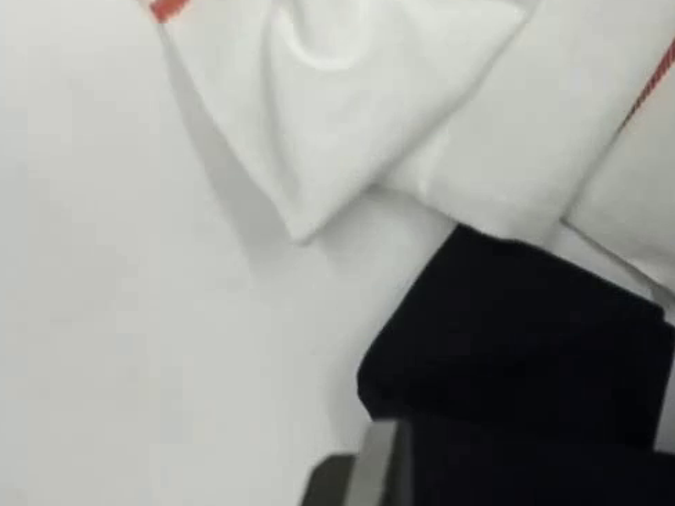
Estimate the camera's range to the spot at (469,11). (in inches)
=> Roughly 14.1 in from the viewpoint.
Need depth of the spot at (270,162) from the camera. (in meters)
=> Looks like 0.375 m.
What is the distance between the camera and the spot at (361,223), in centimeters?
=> Roughly 41.3 cm.
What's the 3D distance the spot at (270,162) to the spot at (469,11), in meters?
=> approx 0.088 m
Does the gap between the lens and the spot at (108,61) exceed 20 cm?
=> yep
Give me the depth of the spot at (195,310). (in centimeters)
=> Somewhere near 44.2 cm.
